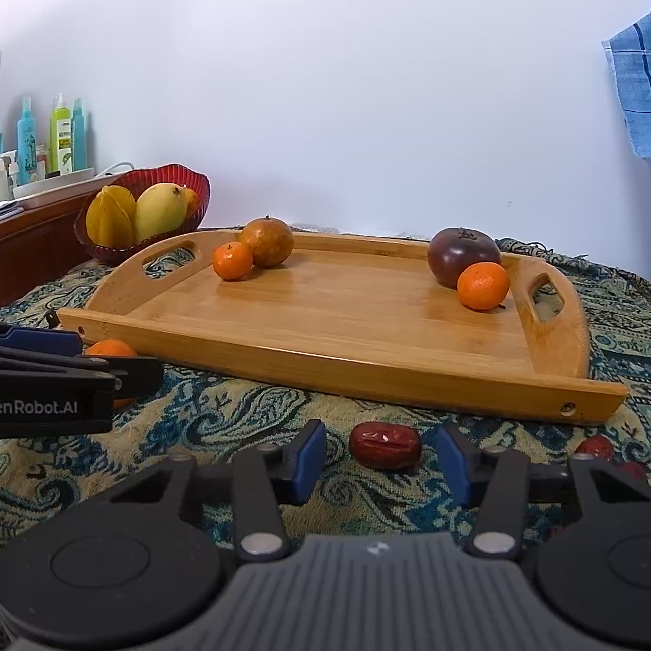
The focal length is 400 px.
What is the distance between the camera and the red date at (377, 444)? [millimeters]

About 159 mm

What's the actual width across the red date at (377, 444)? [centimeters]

About 2 cm

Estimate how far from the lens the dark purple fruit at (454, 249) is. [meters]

About 0.32 m

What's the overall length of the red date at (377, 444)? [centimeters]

About 3 cm

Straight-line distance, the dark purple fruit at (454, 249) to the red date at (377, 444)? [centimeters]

About 21 cm

